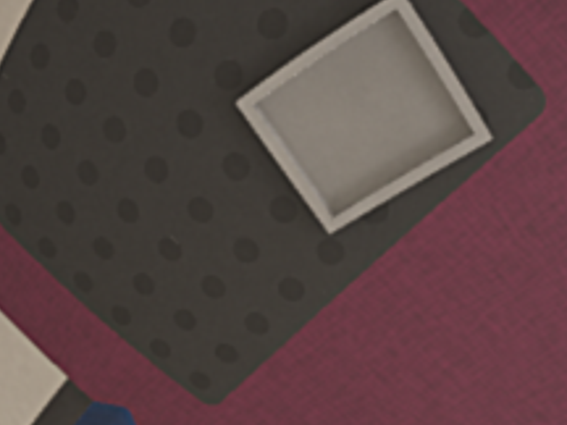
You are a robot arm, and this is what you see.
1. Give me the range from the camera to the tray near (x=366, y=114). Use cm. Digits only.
29.2
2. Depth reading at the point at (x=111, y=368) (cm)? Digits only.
42.1
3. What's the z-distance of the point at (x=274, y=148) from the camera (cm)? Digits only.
30.5
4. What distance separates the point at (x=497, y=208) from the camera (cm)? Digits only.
29.4
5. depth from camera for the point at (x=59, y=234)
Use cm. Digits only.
38.2
